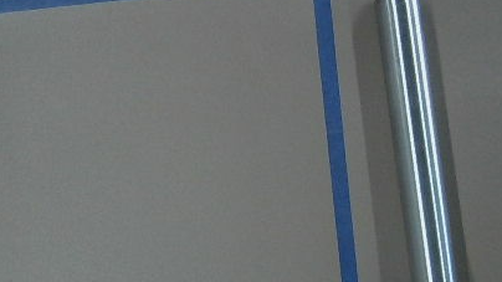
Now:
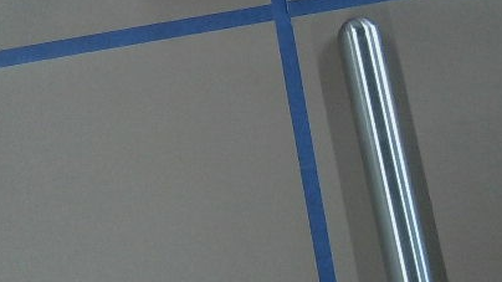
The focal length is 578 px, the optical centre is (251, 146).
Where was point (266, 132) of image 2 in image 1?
[295, 93]
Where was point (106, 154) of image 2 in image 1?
[131, 106]
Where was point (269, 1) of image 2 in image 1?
out of view
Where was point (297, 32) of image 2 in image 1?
out of view
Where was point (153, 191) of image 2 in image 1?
[177, 146]
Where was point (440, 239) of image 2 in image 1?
[462, 212]
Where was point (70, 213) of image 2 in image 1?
[91, 162]
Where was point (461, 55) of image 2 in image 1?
[498, 28]
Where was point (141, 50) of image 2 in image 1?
[173, 1]
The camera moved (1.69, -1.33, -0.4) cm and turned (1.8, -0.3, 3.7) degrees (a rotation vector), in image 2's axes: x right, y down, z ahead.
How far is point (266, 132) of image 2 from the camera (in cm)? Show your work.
Same point in image 1: (295, 93)
Lens distortion: small
Without the rotation = (295, 93) rotated by (-1.8, 0.3, -3.7) degrees = (295, 108)
Parallax in x = 295 - 266 = 29 px
Pixels from centre = 295 - 251 = 44 px
Depth = (focal length * move right - pixels from centre * move ahead) / parallax = (578 * 1.69 - 44 * (-0.4)) / 29 = (976.82 - (-17.6)) / 29 = 994.42 / 29 = 34.3 cm
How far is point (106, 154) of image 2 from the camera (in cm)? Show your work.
Same point in image 1: (131, 106)
Lens distortion: small
Without the rotation = (131, 106) rotated by (-1.8, 0.3, -3.7) degrees = (133, 132)
Parallax in x = 133 - 106 = 27 px
Pixels from centre = 133 - 251 = -118 px
Depth = (focal length * move right - pixels from centre * move ahead) / parallax = (578 * 1.69 - (-118) * (-0.4)) / 27 = (976.82 - 47.2) / 27 = 929.62 / 27 = 34.4 cm
